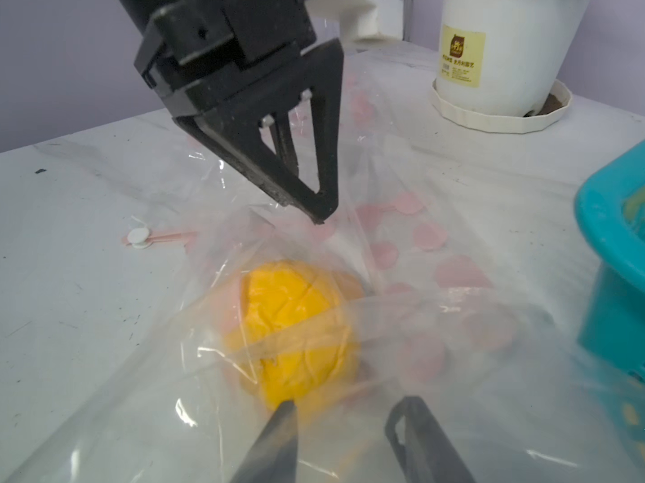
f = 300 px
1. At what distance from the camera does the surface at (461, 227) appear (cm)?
24.0 centimeters
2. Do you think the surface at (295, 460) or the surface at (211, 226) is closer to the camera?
the surface at (295, 460)
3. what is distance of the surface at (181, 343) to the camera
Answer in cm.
19.9 centimeters
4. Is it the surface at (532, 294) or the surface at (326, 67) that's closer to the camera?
the surface at (326, 67)
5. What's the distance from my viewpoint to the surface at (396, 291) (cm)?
20.5 centimeters
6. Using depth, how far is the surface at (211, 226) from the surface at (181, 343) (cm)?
10.3 centimeters
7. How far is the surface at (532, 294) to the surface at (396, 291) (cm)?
9.2 centimeters
